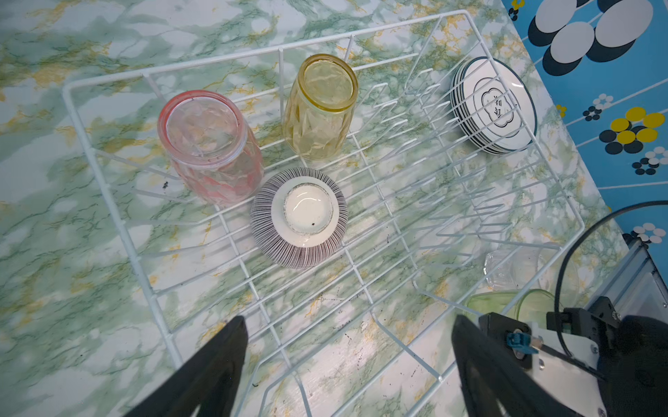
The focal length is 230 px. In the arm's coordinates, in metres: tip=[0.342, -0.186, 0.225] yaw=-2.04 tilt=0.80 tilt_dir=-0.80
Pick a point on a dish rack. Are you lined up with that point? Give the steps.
Dish rack: at (379, 202)
Going straight down, the gripper lands at: (290, 286)
Error right in the image ≈ 0.122 m
Error up in the image ≈ 0.108 m
Image right, in the arm's axes = (cos(yaw), sin(yaw)) = (cos(-2.04), sin(-2.04)) = (-0.452, -0.892)
Image up, in the arm's axes = (-sin(yaw), cos(yaw)) = (0.892, -0.452)
Move = error right · image right + error up · image up = 0.122 · (-0.452, -0.892) + 0.108 · (0.892, -0.452) = (0.041, -0.158) m
Target = tip + move = (0.342, -0.186) + (0.041, -0.158) = (0.383, -0.344) m
Length of the move = √(0.041² + (-0.158)²) = 0.163 m
Lined up (within 0.02 m)? 0.163 ≥ 0.02, so no
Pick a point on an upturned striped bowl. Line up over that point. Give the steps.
Upturned striped bowl: at (299, 216)
Going straight down, the gripper lands at: (290, 286)
Error right in the image ≈ -0.004 m
Error up in the image ≈ 0.065 m
Image right, in the arm's axes = (cos(yaw), sin(yaw)) = (cos(-2.04), sin(-2.04)) = (-0.452, -0.892)
Image up, in the arm's axes = (-sin(yaw), cos(yaw)) = (0.892, -0.452)
Move = error right · image right + error up · image up = -0.004 · (-0.452, -0.892) + 0.065 · (0.892, -0.452) = (0.060, -0.026) m
Target = tip + move = (0.342, -0.186) + (0.060, -0.026) = (0.402, -0.212) m
Length of the move = √(0.060² + (-0.026)²) = 0.065 m
Lined up to begin with (within 0.02 m)? 0.065 ≥ 0.02, so no
